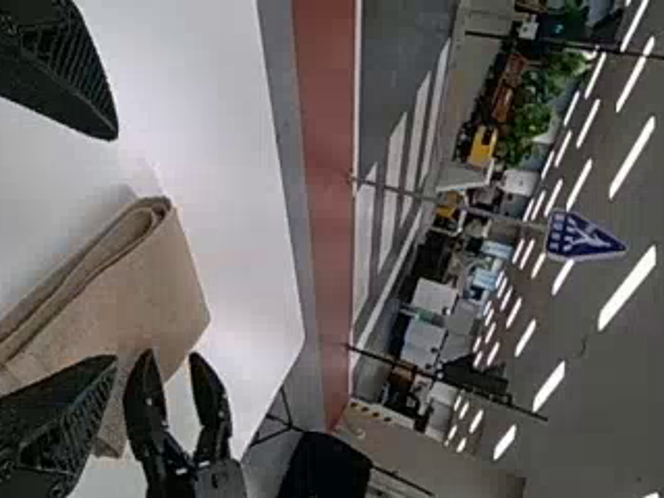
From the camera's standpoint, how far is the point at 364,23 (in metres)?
3.10

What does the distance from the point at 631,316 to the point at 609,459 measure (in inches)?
53.80

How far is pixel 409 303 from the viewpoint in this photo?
9.12 m

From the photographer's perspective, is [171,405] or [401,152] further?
[401,152]

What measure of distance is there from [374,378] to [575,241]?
6.24 m

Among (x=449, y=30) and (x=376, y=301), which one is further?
(x=376, y=301)

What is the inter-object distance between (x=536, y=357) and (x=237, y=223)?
745.5 centimetres

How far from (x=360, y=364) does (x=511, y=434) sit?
260.4 centimetres

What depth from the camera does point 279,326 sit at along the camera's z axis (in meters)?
0.89

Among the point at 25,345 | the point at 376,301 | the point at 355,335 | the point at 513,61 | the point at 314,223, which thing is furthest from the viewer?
the point at 513,61

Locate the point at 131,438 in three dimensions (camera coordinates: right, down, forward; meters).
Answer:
(-0.183, 0.174, 0.395)

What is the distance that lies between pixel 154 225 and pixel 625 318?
17.657 ft

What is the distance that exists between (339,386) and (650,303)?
142.20 inches

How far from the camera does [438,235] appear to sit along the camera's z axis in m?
9.37

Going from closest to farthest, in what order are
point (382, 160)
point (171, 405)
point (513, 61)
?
point (171, 405), point (382, 160), point (513, 61)

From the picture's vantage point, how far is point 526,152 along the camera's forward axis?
880.6 centimetres

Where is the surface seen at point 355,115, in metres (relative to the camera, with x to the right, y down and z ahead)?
(0.176, -1.032, 3.483)

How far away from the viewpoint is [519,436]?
22.866 ft

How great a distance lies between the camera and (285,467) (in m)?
4.34

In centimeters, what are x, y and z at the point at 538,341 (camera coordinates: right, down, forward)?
(314.7, 141.8, 717.2)

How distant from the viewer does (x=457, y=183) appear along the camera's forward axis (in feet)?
24.66

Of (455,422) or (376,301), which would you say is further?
(455,422)

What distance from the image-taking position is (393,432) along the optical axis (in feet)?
22.67
